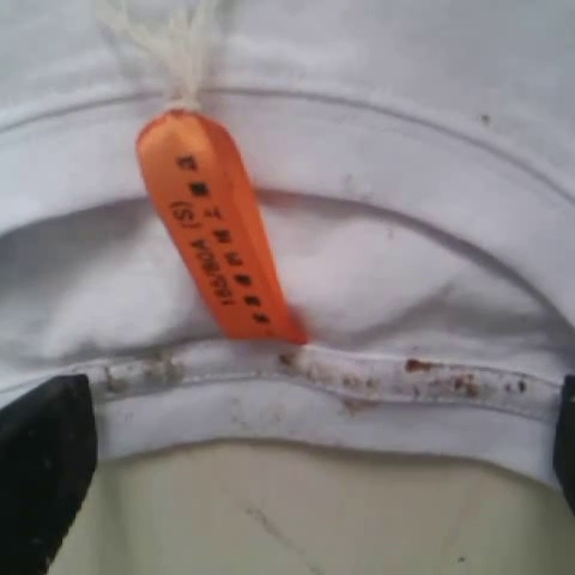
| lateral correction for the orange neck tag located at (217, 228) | left |
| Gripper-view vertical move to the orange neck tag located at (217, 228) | up |
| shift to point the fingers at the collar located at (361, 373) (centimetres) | right 0.6; up 0.5 |
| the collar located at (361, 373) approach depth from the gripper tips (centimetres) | 0.9 |
